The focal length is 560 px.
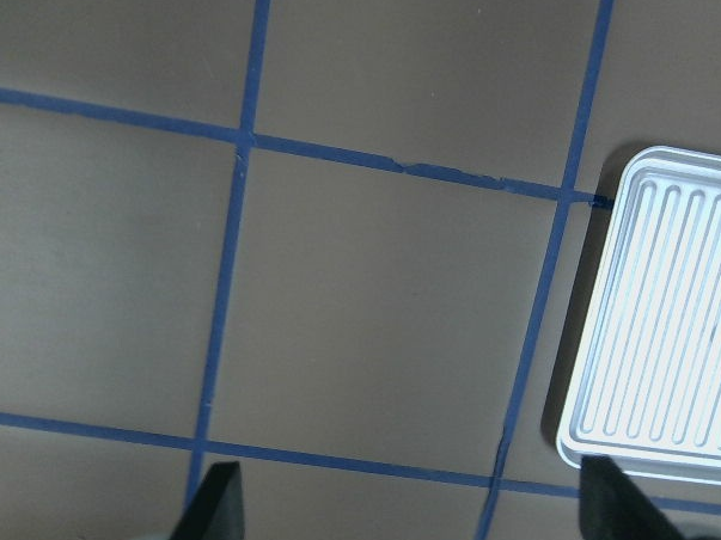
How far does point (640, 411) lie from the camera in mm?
452

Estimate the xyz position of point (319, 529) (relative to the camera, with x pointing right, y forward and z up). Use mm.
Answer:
(-34, 460, -215)

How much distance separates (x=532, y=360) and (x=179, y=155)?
310 millimetres

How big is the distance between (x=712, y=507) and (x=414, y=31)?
468 mm

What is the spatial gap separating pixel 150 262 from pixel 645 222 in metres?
0.37

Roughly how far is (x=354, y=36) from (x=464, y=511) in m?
0.38

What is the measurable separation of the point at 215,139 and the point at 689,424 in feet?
1.44

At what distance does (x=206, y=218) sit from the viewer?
407mm

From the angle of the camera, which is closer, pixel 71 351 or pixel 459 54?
pixel 459 54

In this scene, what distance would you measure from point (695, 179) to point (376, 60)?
257 mm

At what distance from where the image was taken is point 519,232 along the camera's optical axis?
42.1 centimetres

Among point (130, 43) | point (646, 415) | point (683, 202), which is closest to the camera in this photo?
point (130, 43)

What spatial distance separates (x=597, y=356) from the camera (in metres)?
0.44

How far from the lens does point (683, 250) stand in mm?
428

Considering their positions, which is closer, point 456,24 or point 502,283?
point 456,24

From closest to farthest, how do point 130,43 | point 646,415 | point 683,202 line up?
point 130,43 → point 683,202 → point 646,415

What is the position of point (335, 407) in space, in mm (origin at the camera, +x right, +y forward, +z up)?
(-20, 440, -109)

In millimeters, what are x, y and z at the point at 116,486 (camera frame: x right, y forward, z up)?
(-194, 444, -173)

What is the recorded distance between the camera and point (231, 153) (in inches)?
15.73

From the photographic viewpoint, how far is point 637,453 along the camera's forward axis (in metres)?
0.46

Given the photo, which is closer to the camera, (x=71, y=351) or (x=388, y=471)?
(x=71, y=351)

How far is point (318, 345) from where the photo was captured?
43.0cm

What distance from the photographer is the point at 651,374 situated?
446 millimetres
